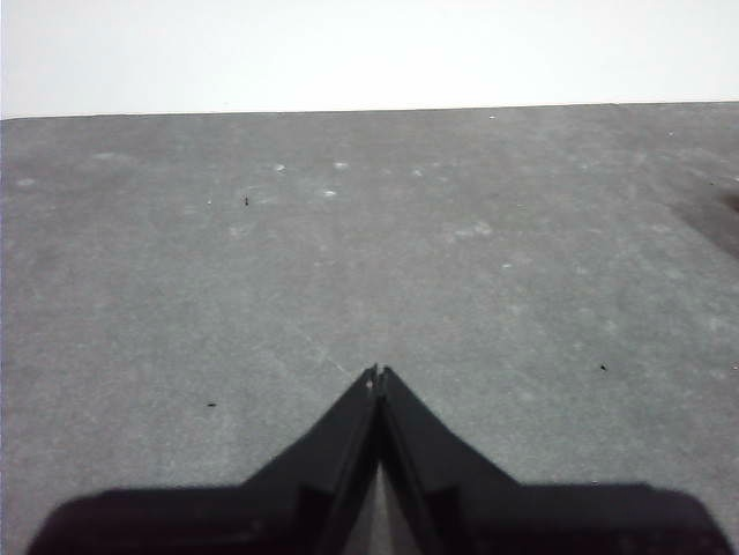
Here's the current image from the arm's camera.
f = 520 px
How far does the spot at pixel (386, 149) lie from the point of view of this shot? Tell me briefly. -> The spot at pixel (386, 149) sits 597 millimeters from the camera.
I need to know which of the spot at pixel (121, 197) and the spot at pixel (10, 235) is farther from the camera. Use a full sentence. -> Of the spot at pixel (121, 197) and the spot at pixel (10, 235), the one sitting further away is the spot at pixel (121, 197).
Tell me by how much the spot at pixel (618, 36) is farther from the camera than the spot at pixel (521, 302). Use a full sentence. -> The depth of the spot at pixel (618, 36) exceeds that of the spot at pixel (521, 302) by 362 millimeters.
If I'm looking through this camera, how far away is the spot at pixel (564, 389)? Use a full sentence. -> In this image, the depth of the spot at pixel (564, 389) is roughly 287 millimeters.
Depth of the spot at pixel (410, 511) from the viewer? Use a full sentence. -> The camera sees the spot at pixel (410, 511) at a depth of 85 millimeters.
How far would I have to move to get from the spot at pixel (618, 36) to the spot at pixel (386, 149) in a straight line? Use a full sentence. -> Measured point to point, the spot at pixel (618, 36) and the spot at pixel (386, 149) are 385 millimeters apart.
